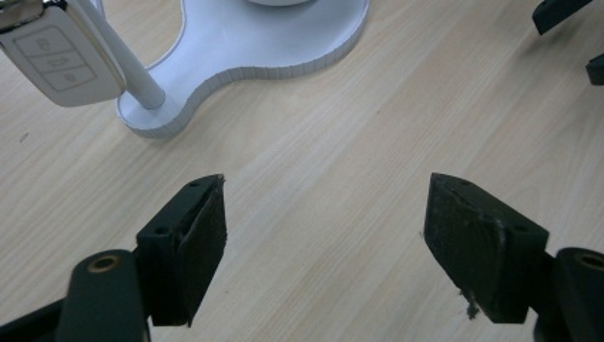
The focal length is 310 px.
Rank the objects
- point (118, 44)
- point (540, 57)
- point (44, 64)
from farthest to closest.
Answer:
point (540, 57), point (118, 44), point (44, 64)

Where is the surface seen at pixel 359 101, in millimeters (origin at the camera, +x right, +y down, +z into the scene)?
(47, -57, 255)

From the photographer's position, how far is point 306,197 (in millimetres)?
230

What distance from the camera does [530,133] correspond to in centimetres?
24.4

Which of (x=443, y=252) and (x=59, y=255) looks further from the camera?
(x=59, y=255)

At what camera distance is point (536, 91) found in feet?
0.839

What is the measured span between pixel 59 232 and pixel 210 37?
191 mm

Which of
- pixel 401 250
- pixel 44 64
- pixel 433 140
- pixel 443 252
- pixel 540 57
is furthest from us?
pixel 540 57

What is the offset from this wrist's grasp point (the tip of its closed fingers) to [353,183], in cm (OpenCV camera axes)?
(2.9, 0.1, 12.0)

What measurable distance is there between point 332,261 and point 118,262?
16.7cm

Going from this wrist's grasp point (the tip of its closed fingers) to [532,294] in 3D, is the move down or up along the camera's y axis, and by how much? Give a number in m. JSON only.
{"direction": "down", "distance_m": 0.020}

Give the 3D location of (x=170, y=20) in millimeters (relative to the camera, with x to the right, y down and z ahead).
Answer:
(-122, -140, 285)

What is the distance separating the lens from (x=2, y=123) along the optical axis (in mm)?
254

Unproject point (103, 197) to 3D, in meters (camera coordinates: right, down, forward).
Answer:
(-0.150, 0.020, 0.232)

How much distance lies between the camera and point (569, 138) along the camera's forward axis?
9.53 inches

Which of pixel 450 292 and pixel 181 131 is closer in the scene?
pixel 450 292

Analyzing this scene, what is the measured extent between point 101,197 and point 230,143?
0.342ft

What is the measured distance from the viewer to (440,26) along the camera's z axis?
0.917ft

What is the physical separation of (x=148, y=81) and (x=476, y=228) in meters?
0.229

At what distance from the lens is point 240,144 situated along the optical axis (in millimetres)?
245

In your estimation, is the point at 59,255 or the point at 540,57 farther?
the point at 540,57

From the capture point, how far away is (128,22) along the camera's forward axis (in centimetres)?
28.5

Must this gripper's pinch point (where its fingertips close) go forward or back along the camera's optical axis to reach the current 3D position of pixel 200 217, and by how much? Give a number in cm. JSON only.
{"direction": "back", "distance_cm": 3.5}

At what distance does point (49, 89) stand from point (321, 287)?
19.9cm

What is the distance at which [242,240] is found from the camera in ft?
0.725

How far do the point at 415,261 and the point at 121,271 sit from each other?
7.70 inches

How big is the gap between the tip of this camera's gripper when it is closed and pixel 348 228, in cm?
11.7
